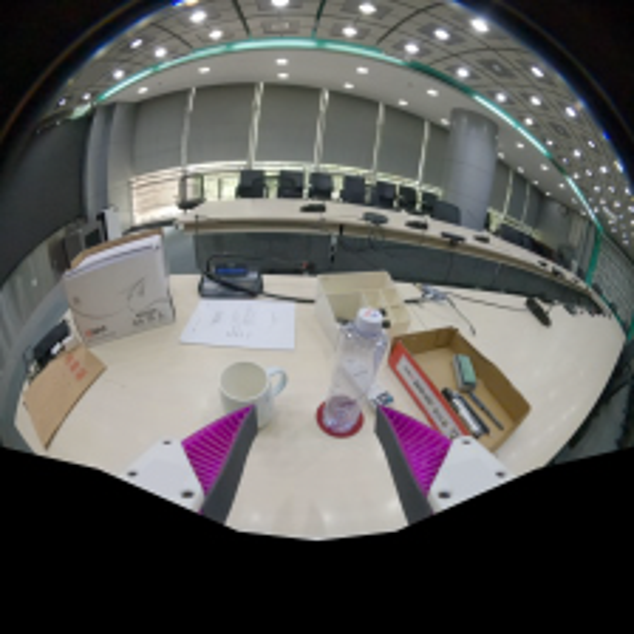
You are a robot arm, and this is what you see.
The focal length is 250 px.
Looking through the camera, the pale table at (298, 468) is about 13.5 in away.
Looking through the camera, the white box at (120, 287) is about 17.8 in away.
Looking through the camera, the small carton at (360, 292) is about 25.5 in away.
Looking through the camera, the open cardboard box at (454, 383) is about 20.7 in away.
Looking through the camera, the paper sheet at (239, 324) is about 24.7 in away.
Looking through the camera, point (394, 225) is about 74.9 in away.
